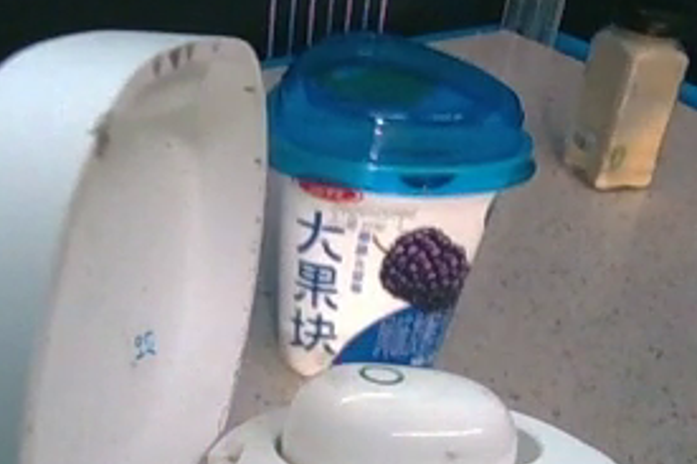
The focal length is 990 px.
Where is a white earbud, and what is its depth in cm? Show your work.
Position in the image: (371, 429)
Endpoints: (282, 433), (515, 433)
Span in pixels = 515 − 282 = 233 px
True span ≈ 2.0 cm
Depth = focal length × true span ÷ span in pixels = 990 × 2.0 ÷ 233 = 8.5 cm
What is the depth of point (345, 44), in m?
0.366
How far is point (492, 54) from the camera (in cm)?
76.4
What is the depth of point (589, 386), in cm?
40.2
